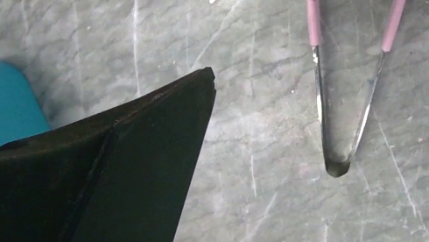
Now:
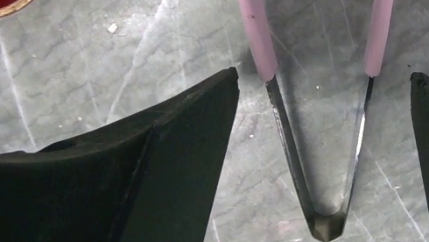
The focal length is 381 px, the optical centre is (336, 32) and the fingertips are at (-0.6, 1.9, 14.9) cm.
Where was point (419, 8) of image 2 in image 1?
[422, 13]
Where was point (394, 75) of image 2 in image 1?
[399, 58]
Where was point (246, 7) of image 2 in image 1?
out of view
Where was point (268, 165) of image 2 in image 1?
[300, 115]
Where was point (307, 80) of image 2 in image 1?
[338, 54]
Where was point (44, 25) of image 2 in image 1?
out of view
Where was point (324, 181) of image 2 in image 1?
[339, 133]
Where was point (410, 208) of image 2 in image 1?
[400, 165]
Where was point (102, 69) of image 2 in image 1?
[198, 28]
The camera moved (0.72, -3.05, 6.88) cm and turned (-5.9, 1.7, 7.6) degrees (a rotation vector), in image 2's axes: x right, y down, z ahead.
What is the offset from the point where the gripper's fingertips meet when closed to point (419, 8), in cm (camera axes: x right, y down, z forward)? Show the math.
Same point in image 1: (422, 13)
Lens distortion: small
Without the rotation = (422, 13) rotated by (5.9, -1.7, -7.6) degrees = (405, -37)
Parallax in y = -37 - 8 = -45 px
Pixels from centre = -37 - 32 = -69 px
Depth = (focal length * move down - pixels from centre * move ahead) / parallax = (381 * (-3.05) - (-69) * 6.88) / (-45) = (-1162.05 - (-474.72)) / (-45) = -687.33 / (-45) = 15.3 cm
Right of the camera = (x - centre x) * depth / focal length = (419 - 336) * 15.3 / 381 = 3.3 cm
Down from the camera = (y - centre y) * depth / focal length = (8 - 32) * 15.3 / 381 = -1.0 cm
Offset = (right, down, depth) - fingertips = (3.3, -1.0, 15.3) - (-0.6, 1.9, 14.9) = (3.9, -2.9, 0.4) cm
If I closed now, would that point be between the fingertips? no
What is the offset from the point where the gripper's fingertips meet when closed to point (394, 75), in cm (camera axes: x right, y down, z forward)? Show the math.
Same point in image 1: (399, 58)
Lens distortion: small
Without the rotation = (399, 58) rotated by (5.9, -1.7, -7.6) degrees = (388, 11)
Parallax in y = 11 - 75 = -64 px
Pixels from centre = 11 - 32 = -21 px
Depth = (focal length * move down - pixels from centre * move ahead) / parallax = (381 * (-3.05) - (-21) * 6.88) / (-64) = (-1162.05 - (-144.48)) / (-64) = -1017.57 / (-64) = 15.9 cm
Right of the camera = (x - centre x) * depth / focal length = (394 - 336) * 15.9 / 381 = 2.4 cm
Down from the camera = (y - centre y) * depth / focal length = (75 - 32) * 15.9 / 381 = 1.8 cm
Offset = (right, down, depth) - fingertips = (2.4, 1.8, 15.9) - (-0.6, 1.9, 14.9) = (3.0, -0.1, 1.0) cm
If I closed now, would that point be between the fingertips? maybe
